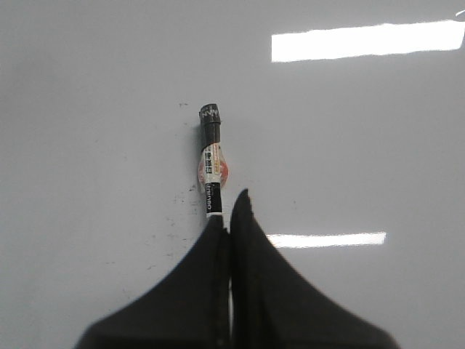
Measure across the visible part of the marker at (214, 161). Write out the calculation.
Real span ≈ 2.3 cm
Edges: (200, 161), (224, 161)
Apparent span = 224 - 200 = 24 px
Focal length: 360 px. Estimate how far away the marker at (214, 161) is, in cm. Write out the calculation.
Depth = focal length · real span / apparent span = 360 · 2.3 / 24 = 34.5 cm
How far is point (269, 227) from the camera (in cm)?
34.6
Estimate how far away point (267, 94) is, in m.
0.386
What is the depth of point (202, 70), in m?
0.395
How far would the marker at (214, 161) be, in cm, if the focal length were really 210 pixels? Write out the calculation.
Depth = focal length · real span / apparent span = 210 · 2.3 / 24 = 20.1 cm
